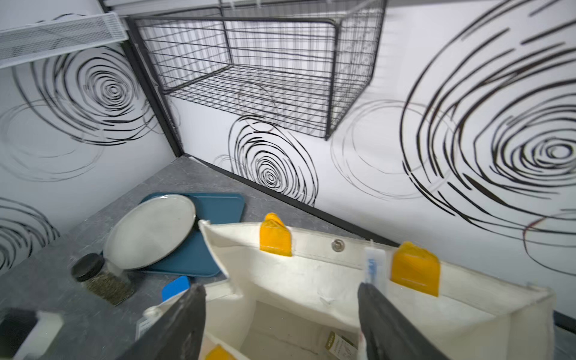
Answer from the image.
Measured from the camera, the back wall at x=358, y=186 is 43.8cm away.
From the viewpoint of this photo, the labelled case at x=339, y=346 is 29.6cm away.
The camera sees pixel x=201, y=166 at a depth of 69.6cm.
